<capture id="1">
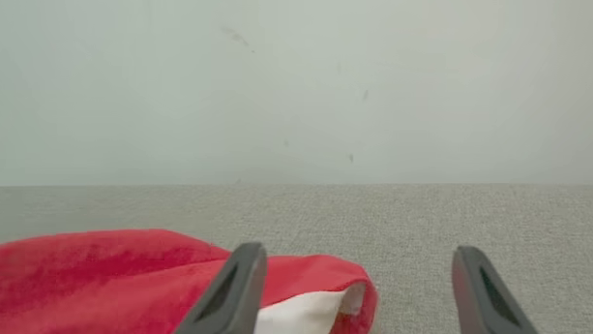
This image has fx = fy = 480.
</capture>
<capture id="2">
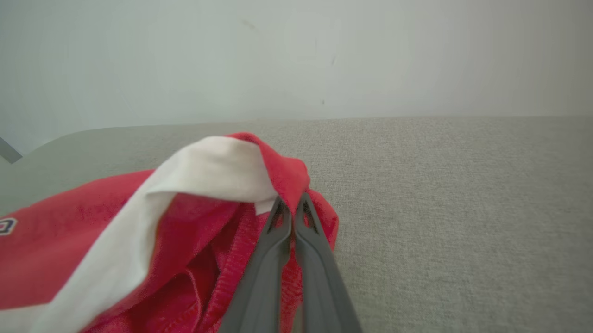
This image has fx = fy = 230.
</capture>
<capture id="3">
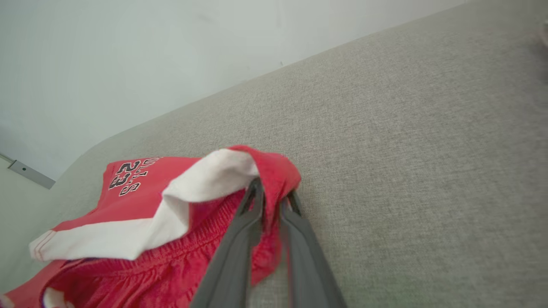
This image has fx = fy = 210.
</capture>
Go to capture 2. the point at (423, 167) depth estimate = 0.19 m
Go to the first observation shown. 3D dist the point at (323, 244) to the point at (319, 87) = 0.35 m
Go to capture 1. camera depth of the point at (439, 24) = 0.55 m
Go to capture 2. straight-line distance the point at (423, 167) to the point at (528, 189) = 0.07 m
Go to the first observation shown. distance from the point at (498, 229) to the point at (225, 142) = 0.47 m
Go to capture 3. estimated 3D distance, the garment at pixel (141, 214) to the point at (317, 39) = 0.54 m
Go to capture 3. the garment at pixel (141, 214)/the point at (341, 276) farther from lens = the garment at pixel (141, 214)
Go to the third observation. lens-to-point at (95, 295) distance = 0.13 m
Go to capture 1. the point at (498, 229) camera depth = 0.31 m
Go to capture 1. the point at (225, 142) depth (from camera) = 0.70 m
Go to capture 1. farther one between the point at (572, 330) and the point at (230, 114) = the point at (230, 114)
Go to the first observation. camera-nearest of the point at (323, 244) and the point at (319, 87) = the point at (323, 244)
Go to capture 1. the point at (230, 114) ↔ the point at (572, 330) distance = 0.54 m
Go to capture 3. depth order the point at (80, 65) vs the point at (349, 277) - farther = the point at (80, 65)
